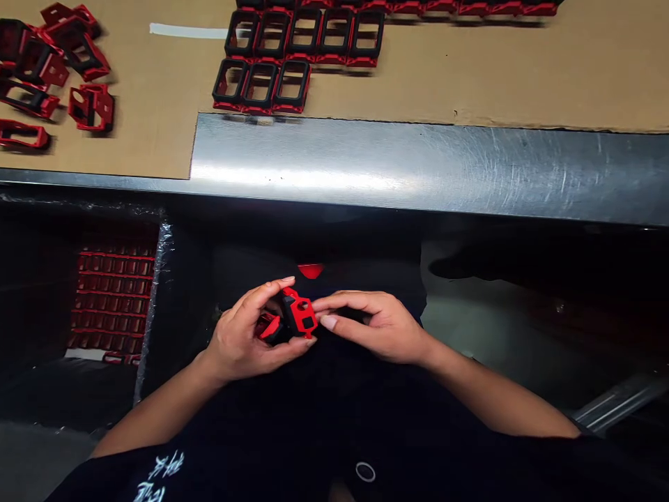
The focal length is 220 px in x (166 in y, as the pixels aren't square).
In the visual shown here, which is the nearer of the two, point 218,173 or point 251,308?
point 251,308

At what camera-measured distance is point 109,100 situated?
184 mm

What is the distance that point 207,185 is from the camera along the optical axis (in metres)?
0.223

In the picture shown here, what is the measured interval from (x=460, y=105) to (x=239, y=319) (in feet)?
1.192

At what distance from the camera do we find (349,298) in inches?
8.83

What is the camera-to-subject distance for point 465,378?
0.244m

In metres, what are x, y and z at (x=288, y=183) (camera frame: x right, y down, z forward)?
(-0.051, -0.099, 0.237)

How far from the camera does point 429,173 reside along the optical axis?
261 millimetres

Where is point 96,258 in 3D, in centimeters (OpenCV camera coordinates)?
(-62.2, 2.7, 46.3)

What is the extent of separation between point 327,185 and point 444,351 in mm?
250

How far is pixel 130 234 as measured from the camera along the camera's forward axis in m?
0.461

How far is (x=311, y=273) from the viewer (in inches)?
21.02

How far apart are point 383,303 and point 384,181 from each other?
6.67 inches

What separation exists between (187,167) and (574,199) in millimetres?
421

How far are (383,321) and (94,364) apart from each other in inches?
30.56

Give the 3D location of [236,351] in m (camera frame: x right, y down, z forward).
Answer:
(-0.088, 0.121, 0.188)

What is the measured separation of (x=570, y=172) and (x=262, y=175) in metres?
0.328

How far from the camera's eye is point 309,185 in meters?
0.241

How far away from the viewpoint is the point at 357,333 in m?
0.204
